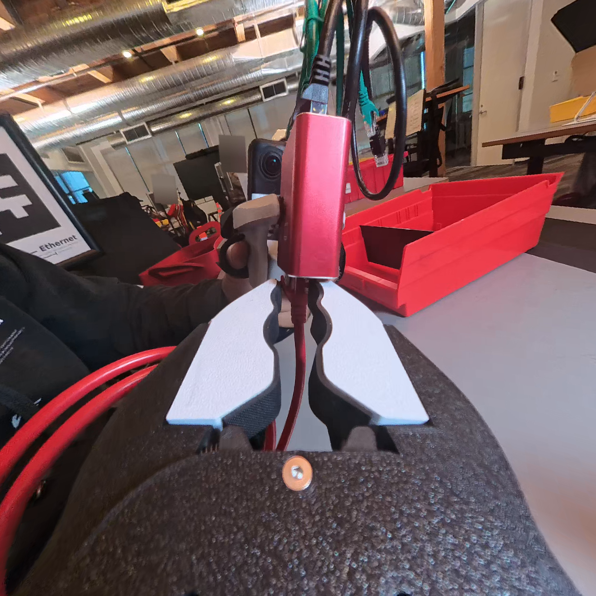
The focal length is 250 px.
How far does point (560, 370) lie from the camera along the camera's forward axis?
21.0 cm

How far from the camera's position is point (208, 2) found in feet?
8.274

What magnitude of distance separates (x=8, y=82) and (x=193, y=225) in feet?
7.667

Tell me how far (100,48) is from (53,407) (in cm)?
434.1

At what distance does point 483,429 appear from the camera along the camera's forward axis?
61 mm

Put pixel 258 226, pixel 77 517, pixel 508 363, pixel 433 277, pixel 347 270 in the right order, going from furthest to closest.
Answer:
pixel 347 270, pixel 433 277, pixel 508 363, pixel 258 226, pixel 77 517

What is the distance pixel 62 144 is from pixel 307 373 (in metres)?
7.149

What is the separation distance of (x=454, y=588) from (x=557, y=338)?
0.991ft

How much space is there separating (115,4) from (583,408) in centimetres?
423.3

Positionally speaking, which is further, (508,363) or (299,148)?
(508,363)

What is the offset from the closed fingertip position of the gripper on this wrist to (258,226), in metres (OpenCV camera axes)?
(-0.023, -0.035, 0.006)

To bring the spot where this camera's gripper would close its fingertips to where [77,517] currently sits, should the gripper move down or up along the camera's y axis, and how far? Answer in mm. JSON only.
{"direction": "down", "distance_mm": 50}

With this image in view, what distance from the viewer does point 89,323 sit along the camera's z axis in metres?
0.323

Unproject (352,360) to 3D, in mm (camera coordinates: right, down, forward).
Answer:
(17, 20, 79)

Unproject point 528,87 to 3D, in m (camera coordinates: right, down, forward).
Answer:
(3.319, -3.034, 3.596)

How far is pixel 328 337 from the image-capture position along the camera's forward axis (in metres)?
0.088

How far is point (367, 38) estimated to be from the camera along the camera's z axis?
10.8cm

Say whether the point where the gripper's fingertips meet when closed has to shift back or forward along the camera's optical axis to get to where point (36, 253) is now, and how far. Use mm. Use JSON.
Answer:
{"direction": "forward", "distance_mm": 391}

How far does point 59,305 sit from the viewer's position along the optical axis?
301mm

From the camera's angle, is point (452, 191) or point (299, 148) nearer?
point (299, 148)

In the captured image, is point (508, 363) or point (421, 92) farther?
point (421, 92)

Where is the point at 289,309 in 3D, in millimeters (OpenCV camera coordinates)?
(-8, 10, 218)

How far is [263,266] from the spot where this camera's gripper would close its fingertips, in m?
0.036

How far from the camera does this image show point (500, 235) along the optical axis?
33.4 centimetres

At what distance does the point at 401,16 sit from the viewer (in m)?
4.021

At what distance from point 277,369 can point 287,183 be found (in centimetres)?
8.4

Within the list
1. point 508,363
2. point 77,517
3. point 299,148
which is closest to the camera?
point 77,517
